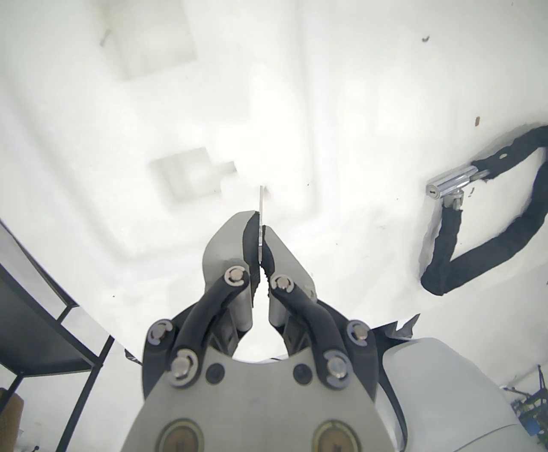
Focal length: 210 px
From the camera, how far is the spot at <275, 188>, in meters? approx. 0.192 meters
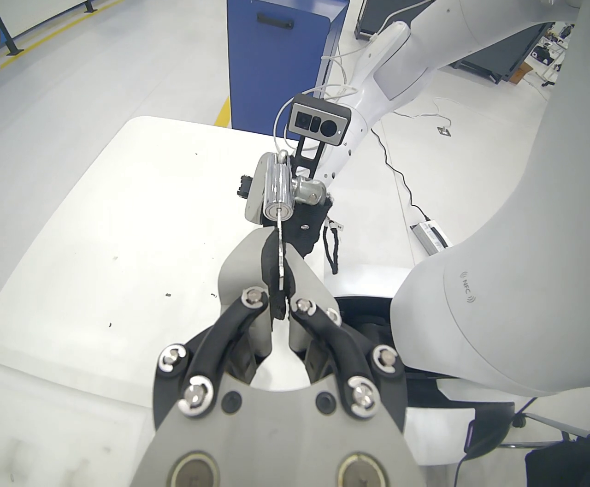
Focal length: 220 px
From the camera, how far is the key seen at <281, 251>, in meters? approx. 0.128 meters
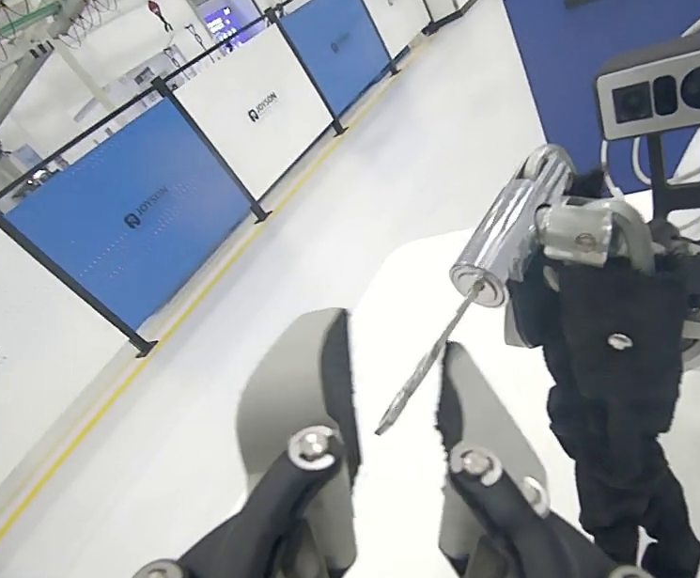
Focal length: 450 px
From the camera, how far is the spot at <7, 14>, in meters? approx. 4.409 meters
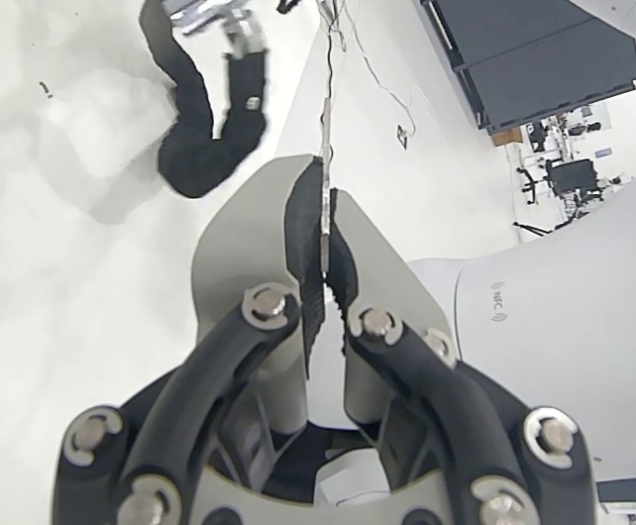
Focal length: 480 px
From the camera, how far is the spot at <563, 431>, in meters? approx. 0.076 meters
